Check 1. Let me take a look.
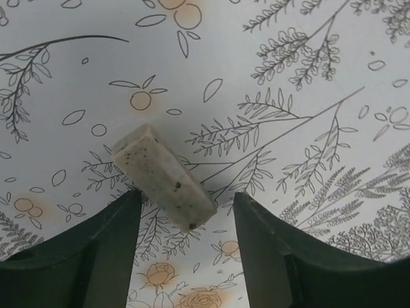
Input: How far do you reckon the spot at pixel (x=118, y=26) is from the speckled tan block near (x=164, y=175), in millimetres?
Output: approximately 61 mm
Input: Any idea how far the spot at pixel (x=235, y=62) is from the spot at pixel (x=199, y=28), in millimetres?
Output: approximately 20 mm
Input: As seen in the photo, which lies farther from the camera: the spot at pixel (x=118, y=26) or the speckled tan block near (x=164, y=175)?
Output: the speckled tan block near (x=164, y=175)
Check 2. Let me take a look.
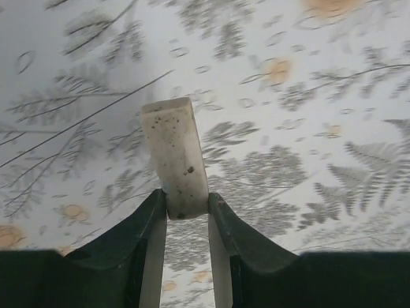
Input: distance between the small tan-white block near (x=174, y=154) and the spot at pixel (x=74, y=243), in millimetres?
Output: approximately 120 mm
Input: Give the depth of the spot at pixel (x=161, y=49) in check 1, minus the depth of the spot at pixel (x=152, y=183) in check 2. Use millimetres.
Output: -74 mm
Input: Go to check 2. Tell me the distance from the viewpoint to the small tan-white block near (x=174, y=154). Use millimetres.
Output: approximately 128 mm
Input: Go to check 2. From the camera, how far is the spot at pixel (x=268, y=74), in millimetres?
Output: approximately 170 mm
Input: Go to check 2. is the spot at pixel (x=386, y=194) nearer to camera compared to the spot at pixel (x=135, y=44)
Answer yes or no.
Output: no
